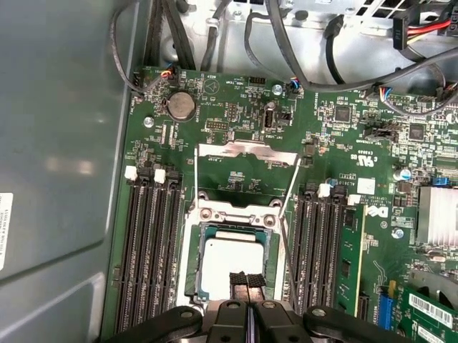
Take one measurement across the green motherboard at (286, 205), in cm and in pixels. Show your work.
Real span ≈ 22.7 cm
Edge pixels: (117, 204), (418, 207)
Span in the image = √((418 − 117)² + (207 − 204)²) = 301 px
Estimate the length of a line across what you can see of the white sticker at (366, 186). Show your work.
Real span ≈ 1.4 cm
Edge pixels: (357, 185), (375, 187)
Span in the image = √((375 − 357)² + (187 − 185)²) = 18 px
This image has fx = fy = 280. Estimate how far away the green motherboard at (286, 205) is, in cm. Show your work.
Distance from the camera = focal length × real span ÷ span in the image = 280 × 22.7 ÷ 301 = 21.1 cm
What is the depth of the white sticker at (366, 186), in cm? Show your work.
Distance from the camera = focal length × real span ÷ span in the image = 280 × 1.4 ÷ 18 = 21.8 cm
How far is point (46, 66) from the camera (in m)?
0.122
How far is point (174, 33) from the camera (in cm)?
22.9
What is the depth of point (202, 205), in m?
0.203
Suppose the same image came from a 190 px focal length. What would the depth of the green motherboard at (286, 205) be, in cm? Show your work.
Distance from the camera = focal length × real span ÷ span in the image = 190 × 22.7 ÷ 301 = 14.3 cm
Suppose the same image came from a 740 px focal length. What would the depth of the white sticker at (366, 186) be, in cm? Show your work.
Distance from the camera = focal length × real span ÷ span in the image = 740 × 1.4 ÷ 18 = 57.6 cm
